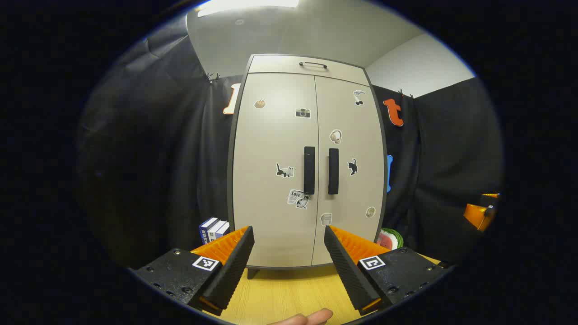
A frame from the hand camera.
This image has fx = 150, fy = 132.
Prompt: Can you tell if the spot at (x=239, y=261) is closer to the camera than the spot at (x=358, y=71)?
Response: Yep.

Prompt: Check whether the distance from the camera to the beige double-door shoe cabinet near (x=280, y=135) is below 60 centimetres.
Response: Yep.

Prompt: Depth reading at the spot at (x=294, y=146)?
Response: Roughly 40 centimetres.

Prompt: Please report the distance between the lens and the spot at (x=285, y=135).
Response: Roughly 40 centimetres.

Prompt: Camera-to-spot at (x=278, y=185) range?
Response: Roughly 39 centimetres.

Prompt: Give me the range from the camera to the spot at (x=382, y=130).
Response: Roughly 42 centimetres.

Prompt: I want to know how far the spot at (x=235, y=139) is from the camera.
Response: Roughly 39 centimetres.

